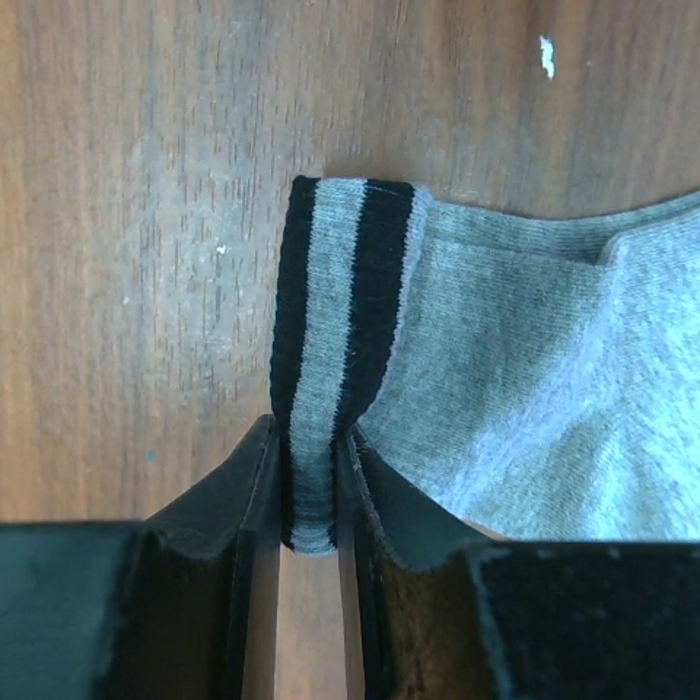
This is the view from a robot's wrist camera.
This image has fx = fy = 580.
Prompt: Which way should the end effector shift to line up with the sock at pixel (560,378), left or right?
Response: right

